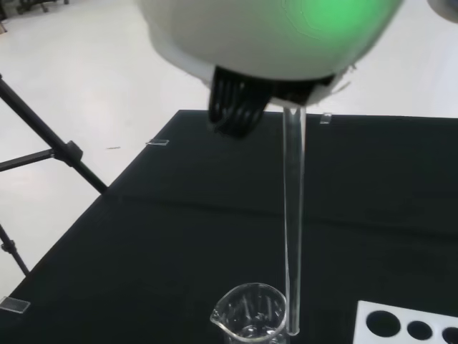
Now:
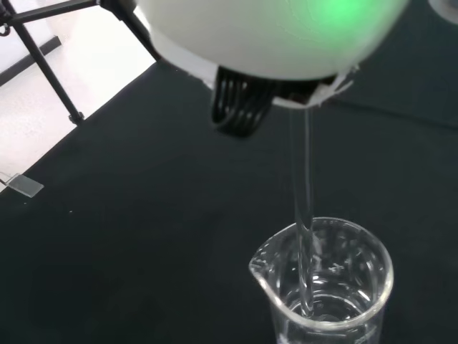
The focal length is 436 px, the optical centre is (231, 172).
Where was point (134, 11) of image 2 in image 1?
[83, 159]
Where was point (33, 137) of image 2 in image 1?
out of view
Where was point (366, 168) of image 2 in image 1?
[268, 253]
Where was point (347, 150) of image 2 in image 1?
[255, 243]
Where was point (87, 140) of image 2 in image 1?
[59, 262]
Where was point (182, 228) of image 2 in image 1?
[150, 316]
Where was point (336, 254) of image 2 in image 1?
[258, 305]
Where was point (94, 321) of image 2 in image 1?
out of view
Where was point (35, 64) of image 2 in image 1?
out of view
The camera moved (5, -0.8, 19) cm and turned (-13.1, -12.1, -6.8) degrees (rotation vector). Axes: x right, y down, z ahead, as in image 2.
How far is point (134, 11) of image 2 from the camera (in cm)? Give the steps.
In image 1: (83, 159)
Lens distortion: small
Corrected for the turn = (83, 159) rotated by (13.1, 12.1, 6.8) degrees = (185, 48)
Disparity in x = 185 - 134 = 51 px
Pixels from centre = 185 - 231 = -46 px
Depth = (focal length * move right - pixels from centre * move ahead) / disparity = (436 * 5 - (-46) * 19) / 51 = (2180 - (-874)) / 51 = 3054 / 51 = 59.9 cm
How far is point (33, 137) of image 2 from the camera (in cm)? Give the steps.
In image 1: out of view, so can't triangulate
Depth: about 170.6 cm
